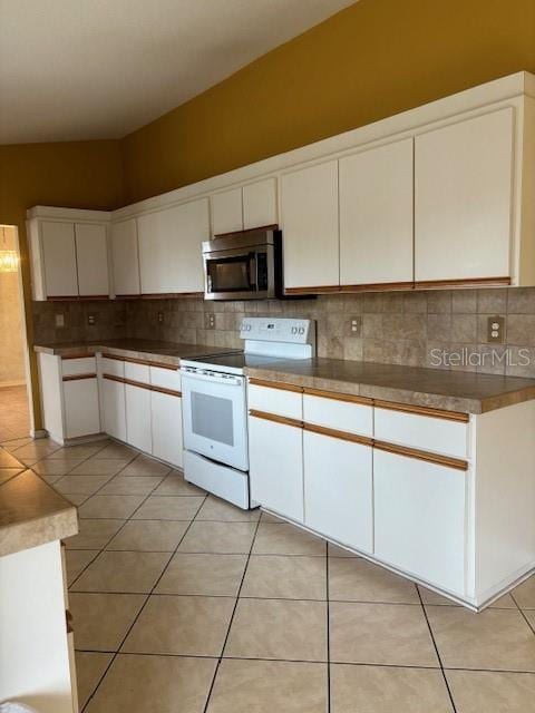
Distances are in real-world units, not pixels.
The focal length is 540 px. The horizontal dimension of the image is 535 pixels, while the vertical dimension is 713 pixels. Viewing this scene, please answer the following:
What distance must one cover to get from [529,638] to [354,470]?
937mm

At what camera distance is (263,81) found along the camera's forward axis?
3746 millimetres

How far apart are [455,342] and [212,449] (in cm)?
167

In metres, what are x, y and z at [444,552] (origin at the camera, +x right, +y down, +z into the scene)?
(0.73, 0.80, 2.23)

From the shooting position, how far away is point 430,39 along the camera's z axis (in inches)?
106

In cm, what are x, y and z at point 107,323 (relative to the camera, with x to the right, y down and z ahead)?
(-167, -34, 565)

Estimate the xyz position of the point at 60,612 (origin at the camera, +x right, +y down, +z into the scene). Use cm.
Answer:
(-45, 56, 118)

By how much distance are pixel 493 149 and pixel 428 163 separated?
0.99 ft

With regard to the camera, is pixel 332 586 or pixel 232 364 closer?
pixel 332 586

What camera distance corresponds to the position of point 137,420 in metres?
4.47

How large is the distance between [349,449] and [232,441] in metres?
0.97

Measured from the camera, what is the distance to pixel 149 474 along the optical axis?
13.4ft

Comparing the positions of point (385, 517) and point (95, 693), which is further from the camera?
point (385, 517)

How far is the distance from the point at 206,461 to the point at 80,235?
2734 mm

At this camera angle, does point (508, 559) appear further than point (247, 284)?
No

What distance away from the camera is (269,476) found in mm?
3098

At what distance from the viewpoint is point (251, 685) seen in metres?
1.86

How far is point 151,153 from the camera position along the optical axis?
5.12 metres

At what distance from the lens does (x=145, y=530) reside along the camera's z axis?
3.09 meters

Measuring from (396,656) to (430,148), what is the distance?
207cm

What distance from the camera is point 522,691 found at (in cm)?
178

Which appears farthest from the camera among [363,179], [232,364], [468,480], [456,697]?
[232,364]

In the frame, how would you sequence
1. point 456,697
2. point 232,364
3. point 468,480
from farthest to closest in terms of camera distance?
1. point 232,364
2. point 468,480
3. point 456,697
